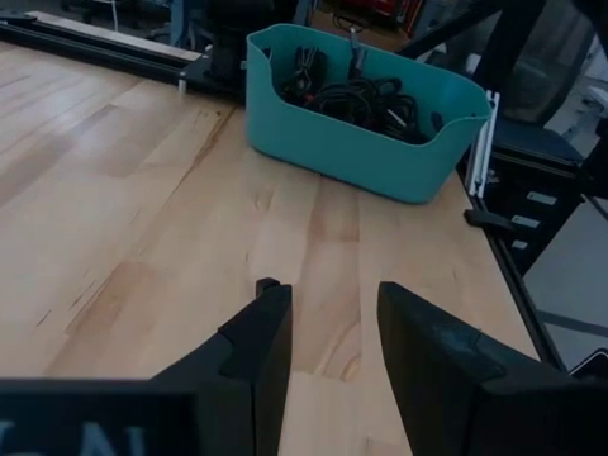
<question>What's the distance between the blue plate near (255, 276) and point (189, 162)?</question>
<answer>not visible</answer>
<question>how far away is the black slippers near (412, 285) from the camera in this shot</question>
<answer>not in this picture</answer>
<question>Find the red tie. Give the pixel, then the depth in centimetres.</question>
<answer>no red tie in view</answer>
